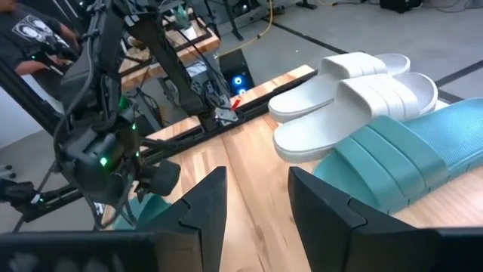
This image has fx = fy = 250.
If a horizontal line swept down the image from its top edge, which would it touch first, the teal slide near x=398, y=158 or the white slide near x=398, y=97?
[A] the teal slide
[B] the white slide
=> B
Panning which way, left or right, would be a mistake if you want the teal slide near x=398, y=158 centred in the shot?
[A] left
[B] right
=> A
